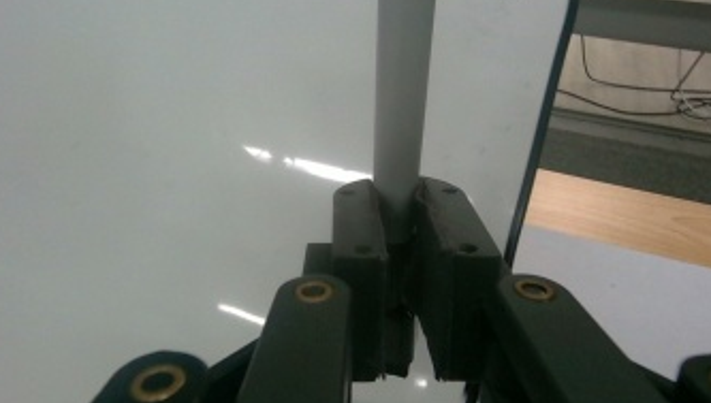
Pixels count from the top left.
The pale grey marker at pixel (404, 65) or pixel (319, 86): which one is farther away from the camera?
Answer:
pixel (319, 86)
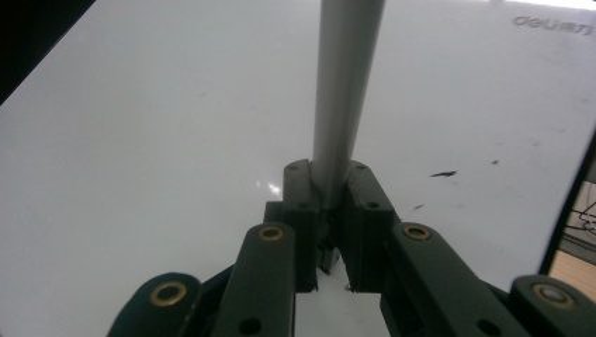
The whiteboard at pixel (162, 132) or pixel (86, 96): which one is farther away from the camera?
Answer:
pixel (86, 96)
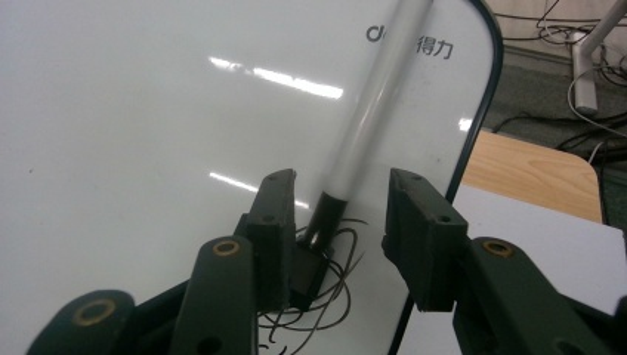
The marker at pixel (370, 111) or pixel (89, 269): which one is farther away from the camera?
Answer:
pixel (89, 269)
